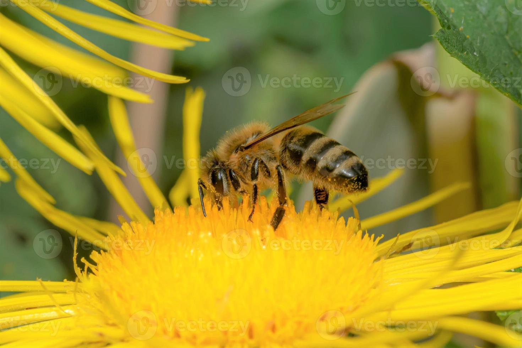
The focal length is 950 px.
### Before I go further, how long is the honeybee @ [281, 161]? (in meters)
0.012 m

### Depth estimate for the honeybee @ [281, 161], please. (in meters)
0.077 m

